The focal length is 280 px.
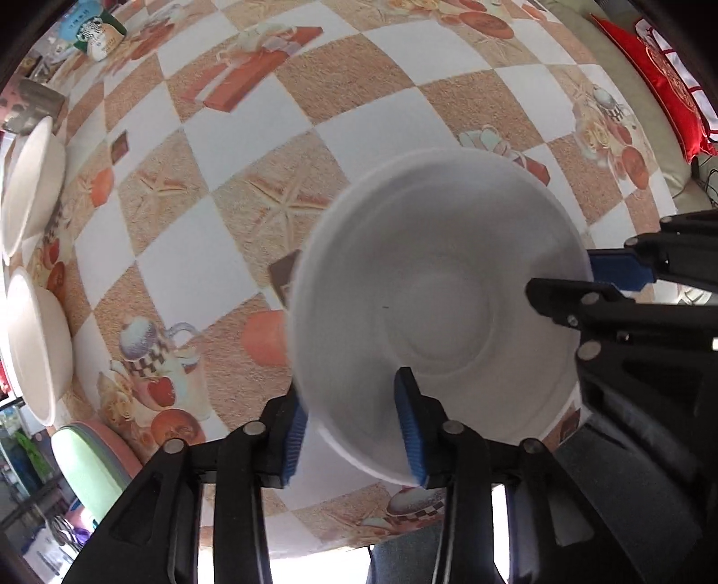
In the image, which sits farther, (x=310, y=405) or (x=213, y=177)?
(x=213, y=177)

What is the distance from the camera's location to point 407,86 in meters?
0.15

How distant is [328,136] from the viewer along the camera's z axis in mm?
148

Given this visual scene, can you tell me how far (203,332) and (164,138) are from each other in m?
0.15

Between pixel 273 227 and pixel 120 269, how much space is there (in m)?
0.13

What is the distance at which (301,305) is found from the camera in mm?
97

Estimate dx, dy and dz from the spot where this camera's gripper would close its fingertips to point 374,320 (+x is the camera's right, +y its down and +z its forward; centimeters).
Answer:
(1.1, -2.8, 1.0)

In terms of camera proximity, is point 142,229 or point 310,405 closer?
point 310,405

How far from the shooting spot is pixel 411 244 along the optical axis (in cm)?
13.5

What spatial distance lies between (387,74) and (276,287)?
0.17 meters

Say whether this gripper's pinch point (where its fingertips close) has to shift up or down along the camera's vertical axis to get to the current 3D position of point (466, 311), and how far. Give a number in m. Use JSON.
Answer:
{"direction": "up", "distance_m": 0.033}

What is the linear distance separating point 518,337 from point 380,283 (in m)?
0.09

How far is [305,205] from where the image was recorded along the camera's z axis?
0.15 meters

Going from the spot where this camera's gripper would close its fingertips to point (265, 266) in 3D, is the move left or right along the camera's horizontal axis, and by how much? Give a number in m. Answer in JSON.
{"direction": "left", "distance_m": 0.051}

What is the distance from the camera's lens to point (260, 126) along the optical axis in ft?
0.47

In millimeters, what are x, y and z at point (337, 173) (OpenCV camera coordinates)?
(-9, -80, 152)

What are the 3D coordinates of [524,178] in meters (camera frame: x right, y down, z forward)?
(0.074, -0.056, 0.094)

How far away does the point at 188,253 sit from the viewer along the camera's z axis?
15.2 cm

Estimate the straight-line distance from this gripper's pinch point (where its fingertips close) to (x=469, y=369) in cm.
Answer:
6.8

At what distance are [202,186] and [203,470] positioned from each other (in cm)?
15.8

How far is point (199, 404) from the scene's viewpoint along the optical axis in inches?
6.39

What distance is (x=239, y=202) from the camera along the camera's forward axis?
0.15m

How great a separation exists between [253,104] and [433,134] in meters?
0.12

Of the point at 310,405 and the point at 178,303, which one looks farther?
the point at 178,303

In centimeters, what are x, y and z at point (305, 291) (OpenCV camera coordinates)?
(-1.7, -0.6, 9.7)
